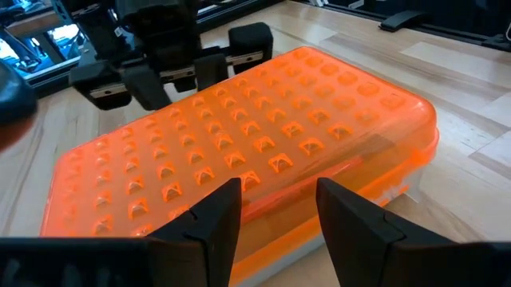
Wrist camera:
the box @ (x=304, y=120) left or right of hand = Right
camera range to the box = 14.7 centimetres
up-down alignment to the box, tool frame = Up by 1.9 centimetres
